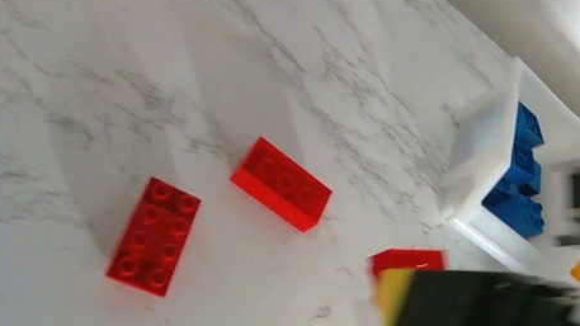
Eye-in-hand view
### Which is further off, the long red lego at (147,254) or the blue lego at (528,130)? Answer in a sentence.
Given the long red lego at (147,254) and the blue lego at (528,130), the farther one from the lens is the blue lego.

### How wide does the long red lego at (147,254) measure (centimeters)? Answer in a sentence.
For the long red lego at (147,254), the width is 3.0 cm.

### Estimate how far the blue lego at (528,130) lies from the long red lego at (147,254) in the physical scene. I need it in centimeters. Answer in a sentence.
The distance from the long red lego at (147,254) to the blue lego at (528,130) is 35.0 cm.

